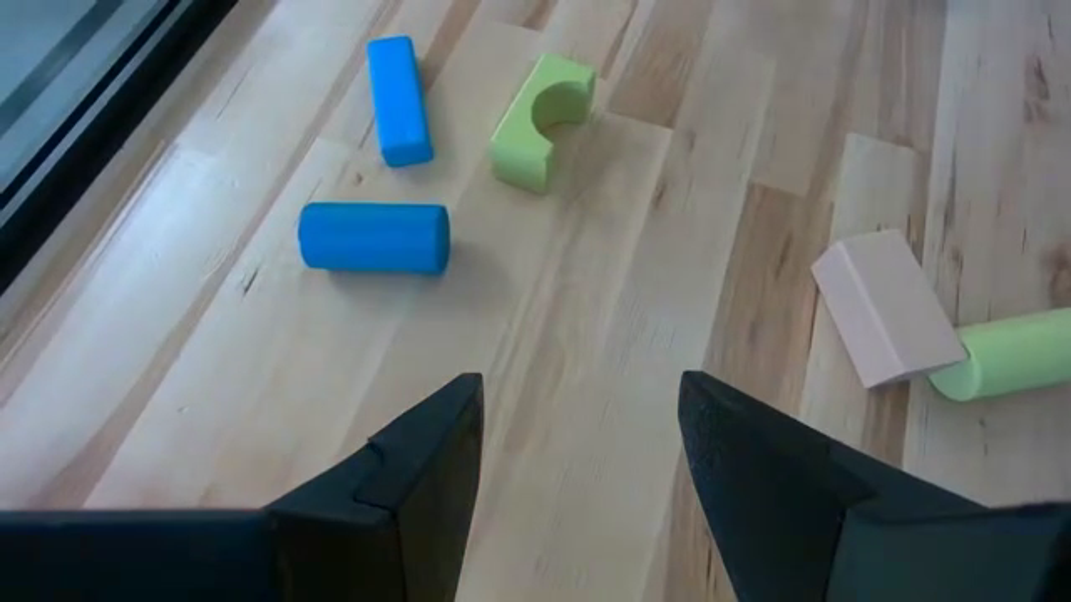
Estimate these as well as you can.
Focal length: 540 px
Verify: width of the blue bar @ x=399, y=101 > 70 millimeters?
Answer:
no
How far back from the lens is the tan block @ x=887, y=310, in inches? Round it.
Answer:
9 inches
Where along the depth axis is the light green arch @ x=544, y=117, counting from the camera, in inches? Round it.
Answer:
11 inches
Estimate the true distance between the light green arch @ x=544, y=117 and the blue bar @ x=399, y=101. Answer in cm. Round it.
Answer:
8 centimeters
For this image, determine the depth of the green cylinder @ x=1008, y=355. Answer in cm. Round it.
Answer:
21 centimeters
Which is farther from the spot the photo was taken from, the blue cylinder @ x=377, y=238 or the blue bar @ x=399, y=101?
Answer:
the blue bar
